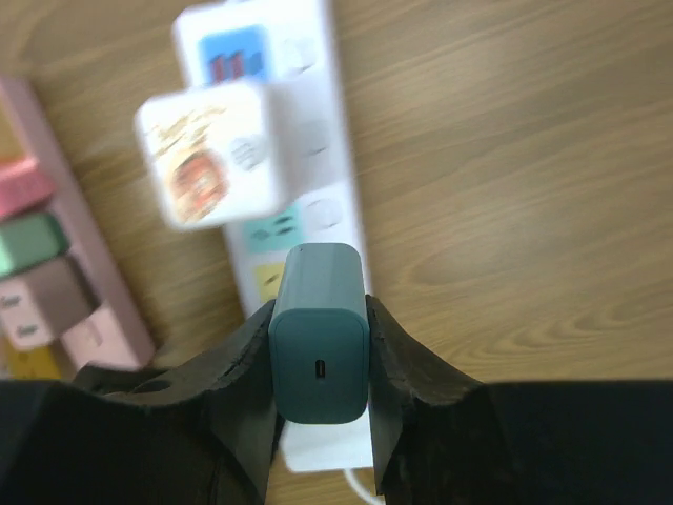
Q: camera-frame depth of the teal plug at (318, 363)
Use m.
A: 0.113 m
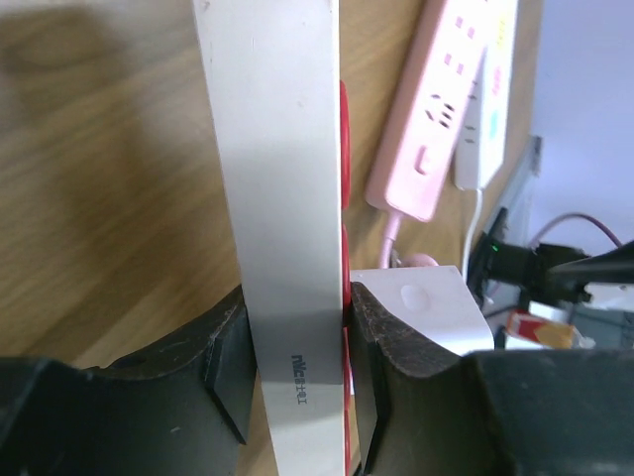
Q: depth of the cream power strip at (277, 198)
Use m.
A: 0.100 m
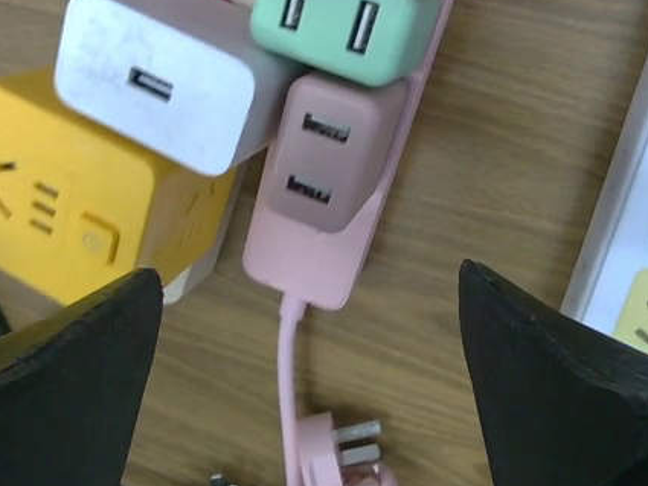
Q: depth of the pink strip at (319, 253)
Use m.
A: 0.218 m
